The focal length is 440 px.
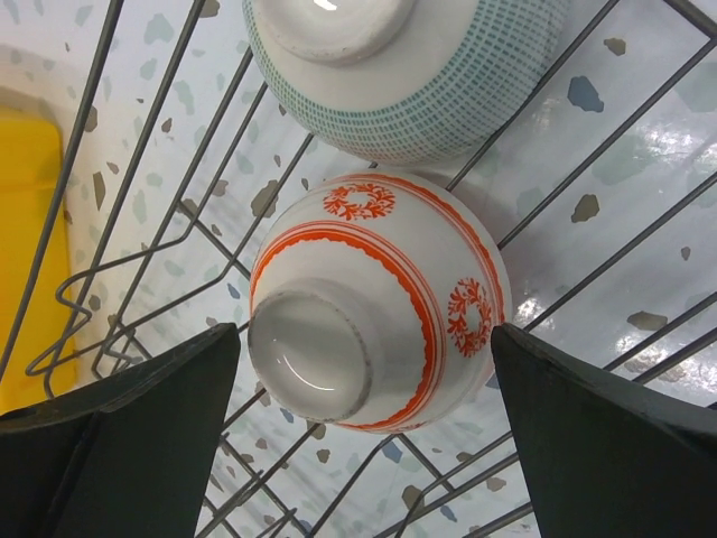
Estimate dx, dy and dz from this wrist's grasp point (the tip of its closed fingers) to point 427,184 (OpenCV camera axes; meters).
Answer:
(0.024, -0.052, 0.014)

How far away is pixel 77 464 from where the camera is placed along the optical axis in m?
0.067

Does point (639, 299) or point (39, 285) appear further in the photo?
point (39, 285)

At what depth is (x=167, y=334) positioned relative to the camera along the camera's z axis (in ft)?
1.003

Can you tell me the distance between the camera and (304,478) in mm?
290

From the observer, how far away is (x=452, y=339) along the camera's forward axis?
13.6 centimetres

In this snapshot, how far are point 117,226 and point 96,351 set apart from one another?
0.117 metres

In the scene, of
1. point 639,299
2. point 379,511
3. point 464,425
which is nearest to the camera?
point 639,299

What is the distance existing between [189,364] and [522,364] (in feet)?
0.282

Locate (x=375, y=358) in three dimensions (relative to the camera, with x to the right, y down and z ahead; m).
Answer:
(0.002, 0.023, 0.123)

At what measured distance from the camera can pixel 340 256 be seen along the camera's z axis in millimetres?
134

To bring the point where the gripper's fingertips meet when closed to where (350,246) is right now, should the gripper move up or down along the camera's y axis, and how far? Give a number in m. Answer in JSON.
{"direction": "up", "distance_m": 0.027}

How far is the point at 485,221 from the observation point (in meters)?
0.192

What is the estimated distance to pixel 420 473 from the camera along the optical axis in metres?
0.249

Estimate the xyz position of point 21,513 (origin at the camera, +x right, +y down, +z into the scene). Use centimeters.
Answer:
(-4.8, 3.3, 6.0)

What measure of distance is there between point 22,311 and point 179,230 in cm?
9.0

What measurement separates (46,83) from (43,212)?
8.3 centimetres

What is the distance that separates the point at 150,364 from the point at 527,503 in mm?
205

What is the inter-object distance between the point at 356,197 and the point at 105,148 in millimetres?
214

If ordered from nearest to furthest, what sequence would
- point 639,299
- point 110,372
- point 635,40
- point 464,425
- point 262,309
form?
1. point 262,309
2. point 635,40
3. point 639,299
4. point 464,425
5. point 110,372

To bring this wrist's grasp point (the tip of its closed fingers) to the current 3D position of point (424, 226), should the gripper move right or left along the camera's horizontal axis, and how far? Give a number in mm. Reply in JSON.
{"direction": "right", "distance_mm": 20}

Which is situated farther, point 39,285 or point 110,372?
point 110,372

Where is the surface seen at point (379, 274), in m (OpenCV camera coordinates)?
(0.003, -0.001, 0.130)

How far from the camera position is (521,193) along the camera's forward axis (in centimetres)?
18.2

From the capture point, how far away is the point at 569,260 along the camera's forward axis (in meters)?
0.182

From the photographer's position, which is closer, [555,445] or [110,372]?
[555,445]

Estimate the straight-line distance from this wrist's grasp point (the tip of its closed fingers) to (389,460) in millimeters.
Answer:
139
